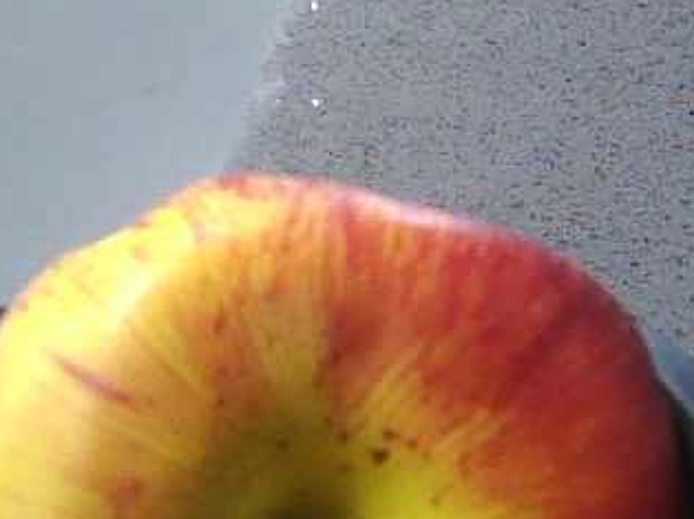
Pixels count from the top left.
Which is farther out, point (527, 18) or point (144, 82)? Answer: point (144, 82)
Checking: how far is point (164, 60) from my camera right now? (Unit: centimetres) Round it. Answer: 189 cm
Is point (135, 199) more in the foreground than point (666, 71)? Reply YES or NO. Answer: NO
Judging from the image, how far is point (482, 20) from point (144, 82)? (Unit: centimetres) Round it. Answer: 128 cm
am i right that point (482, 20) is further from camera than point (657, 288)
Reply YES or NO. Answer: YES
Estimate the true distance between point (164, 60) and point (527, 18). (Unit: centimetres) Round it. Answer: 131 cm
